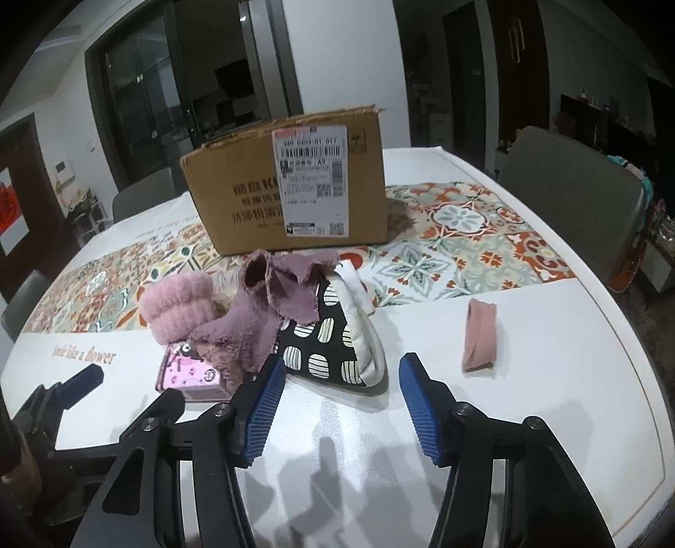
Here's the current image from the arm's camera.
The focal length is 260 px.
In this image, the depth of the spot at pixel [291, 328] is roughly 7.2 in.
In this image, the depth of the spot at pixel [331, 126] is roughly 8.0 in.
In this image, the depth of the spot at pixel [329, 184] is roughly 9.7 in.
In this image, the depth of the spot at pixel [295, 89] is roughly 43.4 in.
In this image, the depth of the spot at pixel [362, 177] is roughly 9.4 in.
